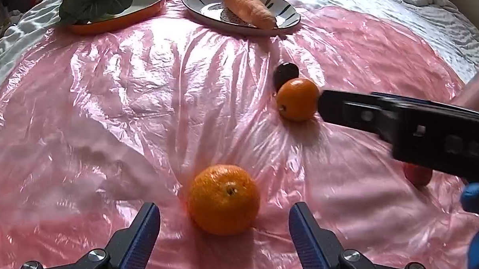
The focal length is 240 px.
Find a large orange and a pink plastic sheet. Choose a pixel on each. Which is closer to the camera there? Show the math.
Large orange: pixel (224, 199), depth ≈ 13.7 cm
Pink plastic sheet: pixel (100, 125), depth ≈ 17.1 cm
Depths: 13.7 < 17.1
Answer: large orange
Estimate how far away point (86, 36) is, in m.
0.262
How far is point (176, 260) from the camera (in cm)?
13.0
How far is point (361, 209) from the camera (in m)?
0.156
